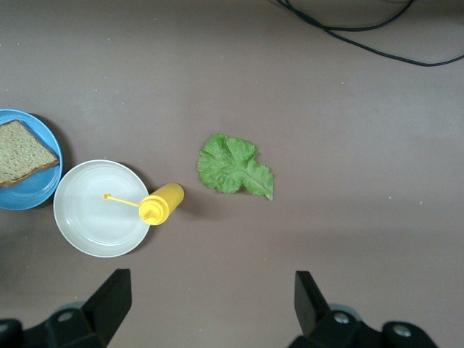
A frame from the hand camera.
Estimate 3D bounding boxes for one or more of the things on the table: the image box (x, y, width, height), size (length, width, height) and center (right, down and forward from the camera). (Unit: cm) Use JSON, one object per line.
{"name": "yellow squeeze bottle", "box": [138, 183, 46, 42], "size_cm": [4.6, 4.4, 15.5], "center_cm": [-11.5, 4.5, 49.6]}
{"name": "green lettuce leaf", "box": [197, 133, 77, 67], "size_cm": [15.4, 10.7, 2.5], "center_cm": [1.1, -1.5, 55.2]}

